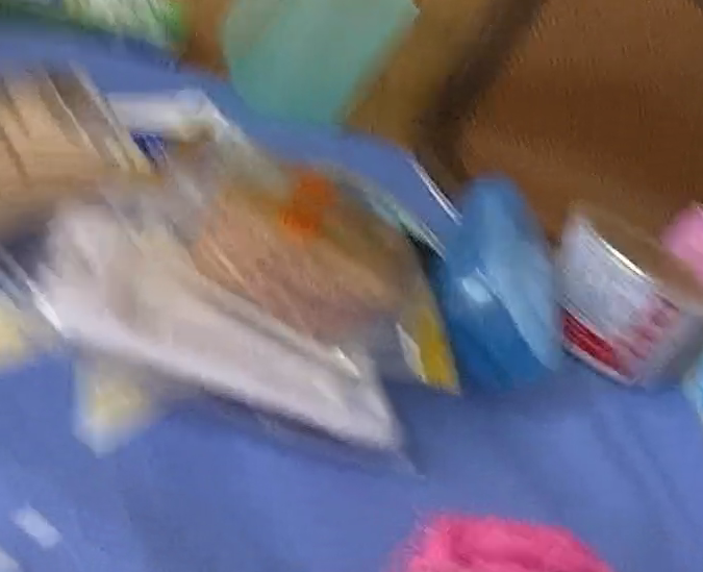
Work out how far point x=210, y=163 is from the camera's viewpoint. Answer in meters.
0.233m

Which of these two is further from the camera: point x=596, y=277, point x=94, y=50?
point x=94, y=50

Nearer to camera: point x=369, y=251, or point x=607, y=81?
point x=369, y=251

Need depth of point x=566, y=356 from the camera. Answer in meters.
0.348m

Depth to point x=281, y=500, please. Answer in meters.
0.199m

